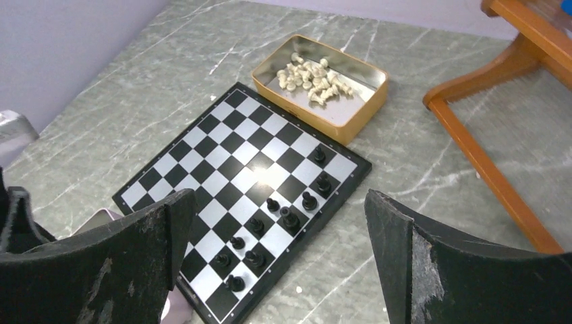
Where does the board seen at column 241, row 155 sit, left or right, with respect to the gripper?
left
